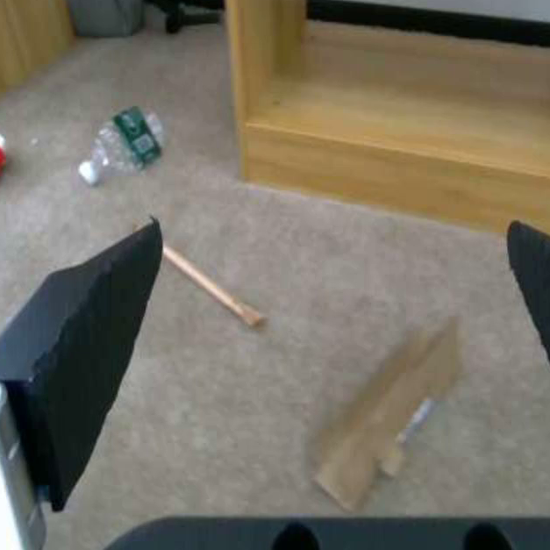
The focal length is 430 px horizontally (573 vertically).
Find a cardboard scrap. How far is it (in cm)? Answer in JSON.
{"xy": [389, 419], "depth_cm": 45.6}
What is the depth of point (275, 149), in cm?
70.5
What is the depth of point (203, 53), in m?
1.106
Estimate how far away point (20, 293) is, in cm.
59.9
